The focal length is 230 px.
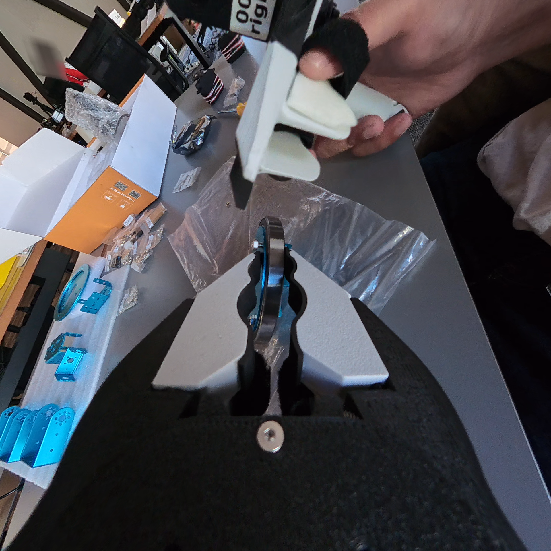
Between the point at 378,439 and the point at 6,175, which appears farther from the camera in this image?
the point at 6,175

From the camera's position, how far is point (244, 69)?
0.44 m

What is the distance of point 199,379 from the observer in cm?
6.5

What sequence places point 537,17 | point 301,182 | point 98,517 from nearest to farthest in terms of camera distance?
point 98,517 < point 537,17 < point 301,182

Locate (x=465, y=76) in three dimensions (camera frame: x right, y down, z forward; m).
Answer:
(0.133, -0.139, 0.162)

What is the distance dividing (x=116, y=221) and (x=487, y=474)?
60.6 centimetres

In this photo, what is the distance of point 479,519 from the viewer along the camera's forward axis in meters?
0.04

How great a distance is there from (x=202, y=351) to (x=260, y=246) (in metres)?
0.09

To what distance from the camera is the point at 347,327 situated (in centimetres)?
8.1

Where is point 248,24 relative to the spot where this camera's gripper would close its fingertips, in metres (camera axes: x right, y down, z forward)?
(-0.021, -0.177, 0.024)

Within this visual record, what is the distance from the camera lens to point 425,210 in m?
0.17

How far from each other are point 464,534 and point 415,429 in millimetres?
18

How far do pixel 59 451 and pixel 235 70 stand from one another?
0.69 meters

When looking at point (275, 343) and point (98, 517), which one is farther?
point (275, 343)

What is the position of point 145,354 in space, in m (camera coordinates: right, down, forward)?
(-0.040, 0.024, 0.072)

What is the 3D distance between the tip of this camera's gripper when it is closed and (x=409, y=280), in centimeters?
9.2

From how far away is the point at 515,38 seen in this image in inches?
5.81

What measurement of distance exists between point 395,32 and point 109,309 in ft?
1.54

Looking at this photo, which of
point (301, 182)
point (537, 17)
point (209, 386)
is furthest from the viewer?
point (301, 182)

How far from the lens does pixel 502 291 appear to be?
0.729 feet

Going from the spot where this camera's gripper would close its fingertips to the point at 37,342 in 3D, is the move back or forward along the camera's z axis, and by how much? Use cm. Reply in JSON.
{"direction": "forward", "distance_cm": 83.8}

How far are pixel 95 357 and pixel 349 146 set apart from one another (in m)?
0.44

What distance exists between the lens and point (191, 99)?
556 mm

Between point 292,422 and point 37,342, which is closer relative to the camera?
point 292,422

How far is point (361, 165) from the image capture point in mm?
211

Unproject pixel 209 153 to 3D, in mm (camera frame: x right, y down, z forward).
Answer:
(-113, -207, 394)

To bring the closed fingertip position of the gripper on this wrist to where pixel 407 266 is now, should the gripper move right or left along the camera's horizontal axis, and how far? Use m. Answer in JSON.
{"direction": "right", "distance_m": 0.091}
